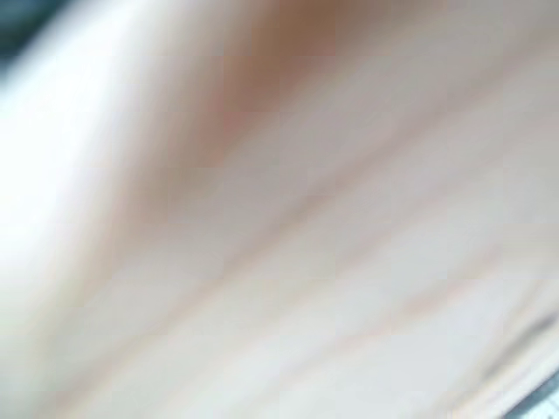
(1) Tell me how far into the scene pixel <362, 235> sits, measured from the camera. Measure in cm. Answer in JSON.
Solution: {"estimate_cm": 8.7}
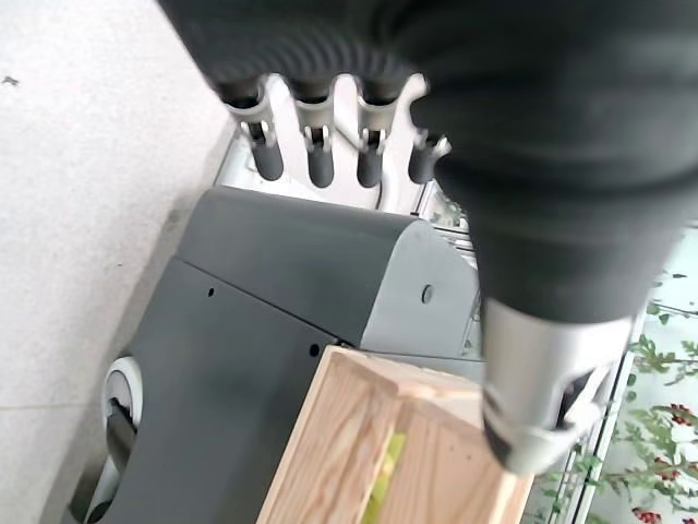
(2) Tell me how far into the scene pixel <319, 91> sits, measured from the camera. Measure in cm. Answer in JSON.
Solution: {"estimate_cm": 12.9}
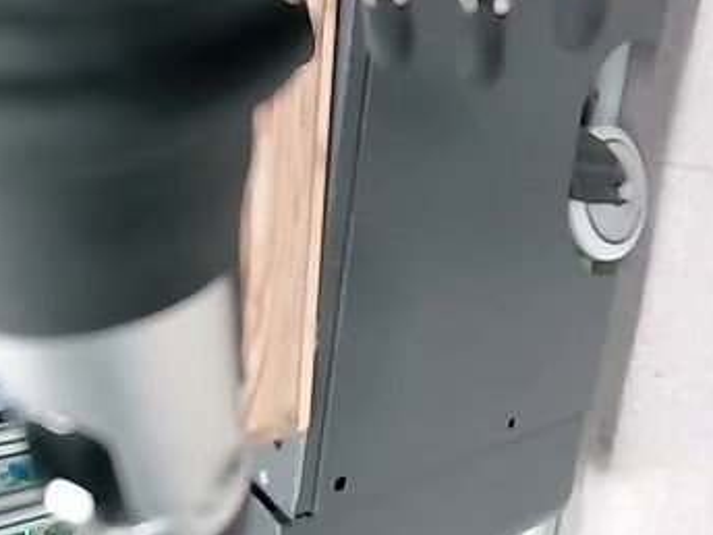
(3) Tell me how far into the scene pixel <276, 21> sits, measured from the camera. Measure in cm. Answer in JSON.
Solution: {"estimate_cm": 6.2}
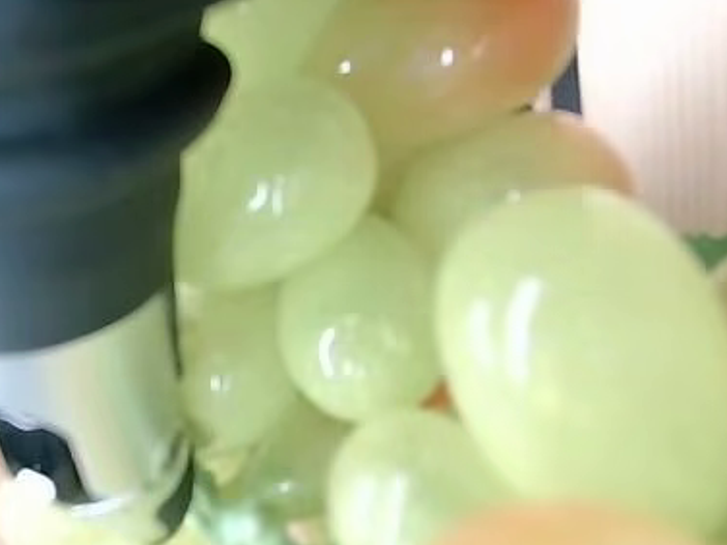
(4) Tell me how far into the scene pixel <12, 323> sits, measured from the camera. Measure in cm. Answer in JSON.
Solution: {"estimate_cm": 5.9}
